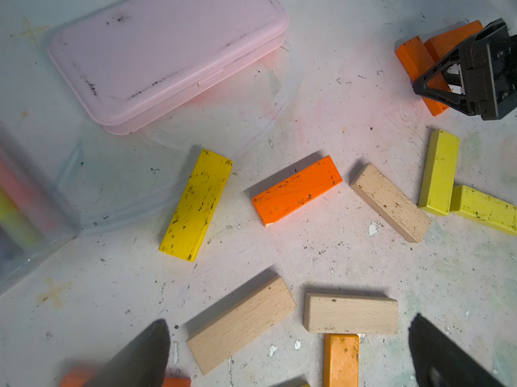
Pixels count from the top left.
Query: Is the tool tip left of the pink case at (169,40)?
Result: no
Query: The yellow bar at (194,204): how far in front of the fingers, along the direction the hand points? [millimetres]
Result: 120
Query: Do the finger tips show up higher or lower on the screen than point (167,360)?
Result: higher
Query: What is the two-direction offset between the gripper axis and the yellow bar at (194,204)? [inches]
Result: left: 3.2 / down: 1.0
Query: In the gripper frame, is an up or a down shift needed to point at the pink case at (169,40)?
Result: up
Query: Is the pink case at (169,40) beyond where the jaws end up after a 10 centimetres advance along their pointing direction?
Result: yes
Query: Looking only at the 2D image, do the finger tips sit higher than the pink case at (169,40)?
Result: no
